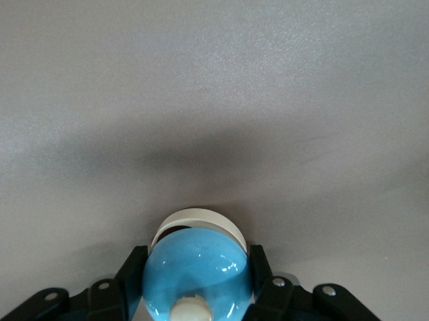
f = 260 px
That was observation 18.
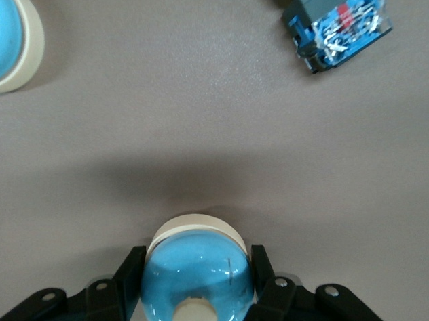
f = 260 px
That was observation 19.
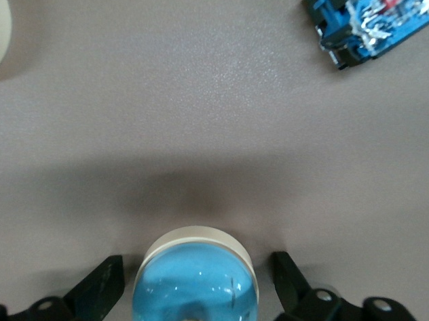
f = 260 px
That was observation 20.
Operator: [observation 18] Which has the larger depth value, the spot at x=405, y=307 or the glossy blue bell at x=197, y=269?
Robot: The spot at x=405, y=307.
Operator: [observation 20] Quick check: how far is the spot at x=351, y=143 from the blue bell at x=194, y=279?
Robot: 10.2cm.
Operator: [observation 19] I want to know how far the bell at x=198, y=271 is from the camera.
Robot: 12.3cm.
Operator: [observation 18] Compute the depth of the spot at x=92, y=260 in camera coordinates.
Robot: 16.4cm.
